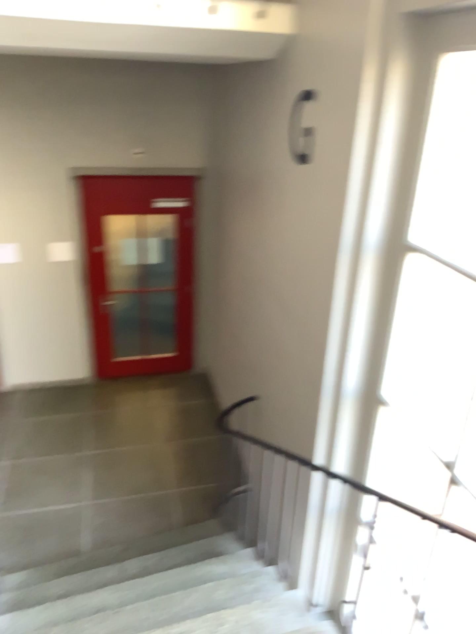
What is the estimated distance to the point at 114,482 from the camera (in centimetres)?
481

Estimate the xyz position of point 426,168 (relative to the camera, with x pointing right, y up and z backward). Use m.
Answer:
(0.85, 0.66, -2.42)

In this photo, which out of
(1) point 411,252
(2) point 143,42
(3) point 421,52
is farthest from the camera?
(2) point 143,42

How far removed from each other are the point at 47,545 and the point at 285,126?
3466 mm

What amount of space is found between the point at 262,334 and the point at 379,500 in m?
2.08

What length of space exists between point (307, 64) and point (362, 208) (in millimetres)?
933

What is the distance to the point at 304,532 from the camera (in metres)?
3.47

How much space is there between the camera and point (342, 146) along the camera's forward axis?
8.54 ft

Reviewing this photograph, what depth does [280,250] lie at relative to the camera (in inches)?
142

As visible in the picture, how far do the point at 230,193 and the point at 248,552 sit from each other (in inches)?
116

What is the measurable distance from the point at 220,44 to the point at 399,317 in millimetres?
1914

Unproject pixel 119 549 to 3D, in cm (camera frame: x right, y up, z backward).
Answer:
(-89, -174, -397)

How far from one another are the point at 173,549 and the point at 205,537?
38 cm

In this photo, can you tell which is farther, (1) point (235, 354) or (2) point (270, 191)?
(1) point (235, 354)

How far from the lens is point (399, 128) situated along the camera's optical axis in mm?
2441

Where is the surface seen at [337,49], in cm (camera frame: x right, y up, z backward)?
(47, 128, -257)

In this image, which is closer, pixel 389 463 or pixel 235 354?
pixel 389 463

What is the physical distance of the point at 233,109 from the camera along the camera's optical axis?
4.58 m

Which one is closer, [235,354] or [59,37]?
[59,37]

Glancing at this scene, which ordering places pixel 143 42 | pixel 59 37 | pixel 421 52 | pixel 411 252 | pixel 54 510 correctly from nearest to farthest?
1. pixel 421 52
2. pixel 411 252
3. pixel 59 37
4. pixel 143 42
5. pixel 54 510

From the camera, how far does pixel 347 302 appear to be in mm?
2795

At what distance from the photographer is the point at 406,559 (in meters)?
2.53

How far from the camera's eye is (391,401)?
2.86m
